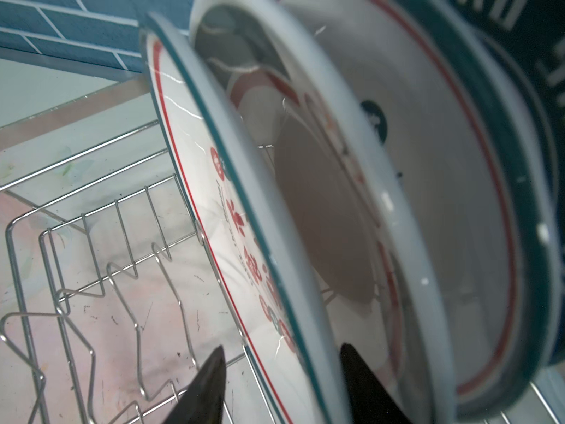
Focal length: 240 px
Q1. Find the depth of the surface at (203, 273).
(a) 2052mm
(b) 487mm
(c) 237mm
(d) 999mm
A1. (c) 237mm

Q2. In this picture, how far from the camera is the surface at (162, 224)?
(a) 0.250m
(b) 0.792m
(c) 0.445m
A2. (a) 0.250m

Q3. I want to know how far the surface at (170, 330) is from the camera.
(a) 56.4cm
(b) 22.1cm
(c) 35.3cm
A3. (b) 22.1cm

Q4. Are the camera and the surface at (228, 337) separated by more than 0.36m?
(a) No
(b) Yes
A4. (a) No

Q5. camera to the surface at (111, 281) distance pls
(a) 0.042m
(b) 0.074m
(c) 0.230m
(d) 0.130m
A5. (c) 0.230m

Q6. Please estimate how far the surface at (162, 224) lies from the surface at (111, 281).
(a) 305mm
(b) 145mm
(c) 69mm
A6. (c) 69mm

